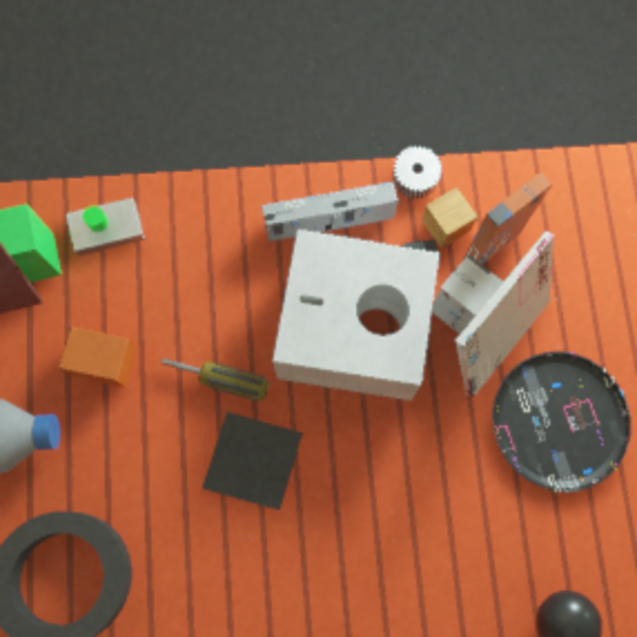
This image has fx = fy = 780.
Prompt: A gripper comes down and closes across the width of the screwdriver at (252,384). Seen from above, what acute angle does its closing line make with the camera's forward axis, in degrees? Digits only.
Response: 17

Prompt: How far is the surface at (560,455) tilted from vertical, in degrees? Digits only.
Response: 90

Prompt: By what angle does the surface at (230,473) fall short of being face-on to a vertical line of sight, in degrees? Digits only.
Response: 0

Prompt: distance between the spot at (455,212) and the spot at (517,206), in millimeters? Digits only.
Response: 93

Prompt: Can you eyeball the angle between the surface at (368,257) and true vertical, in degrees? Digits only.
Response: 90

